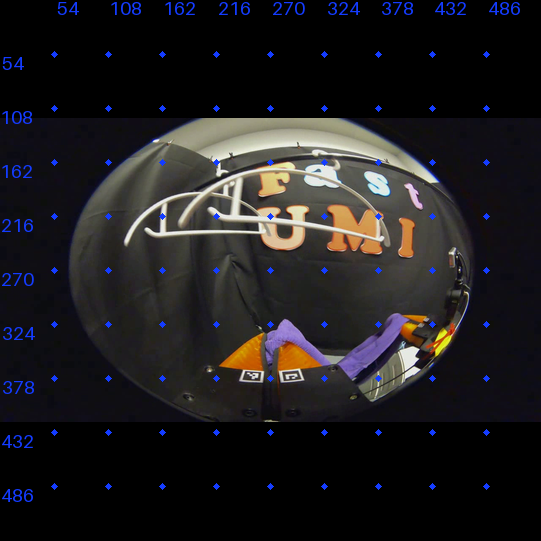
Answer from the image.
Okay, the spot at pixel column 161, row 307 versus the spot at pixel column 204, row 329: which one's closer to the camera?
The spot at pixel column 161, row 307.

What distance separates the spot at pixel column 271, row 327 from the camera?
1.135 m.

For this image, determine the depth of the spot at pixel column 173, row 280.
0.488 m.

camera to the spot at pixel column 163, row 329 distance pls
0.378 m.

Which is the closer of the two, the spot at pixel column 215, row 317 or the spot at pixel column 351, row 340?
The spot at pixel column 215, row 317.

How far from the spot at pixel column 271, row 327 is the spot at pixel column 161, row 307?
0.955 m.

